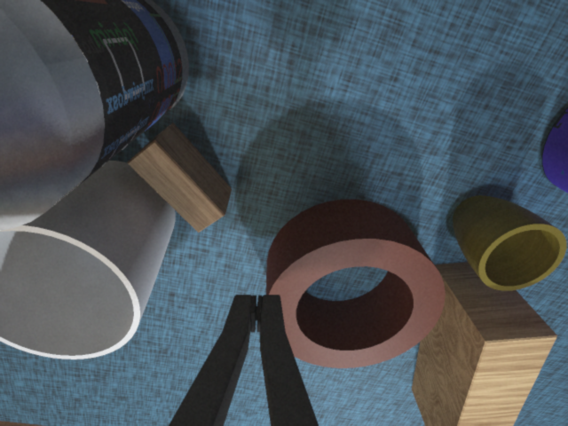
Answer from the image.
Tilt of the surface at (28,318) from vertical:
3°
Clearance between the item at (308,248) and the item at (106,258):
0.066 metres
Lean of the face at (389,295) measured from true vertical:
0°
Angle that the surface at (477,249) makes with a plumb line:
1°
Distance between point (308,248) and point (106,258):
0.104 metres
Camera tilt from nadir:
30°
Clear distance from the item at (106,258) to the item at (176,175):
0.012 metres
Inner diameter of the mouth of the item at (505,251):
0.041 metres
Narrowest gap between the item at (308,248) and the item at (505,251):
0.019 metres
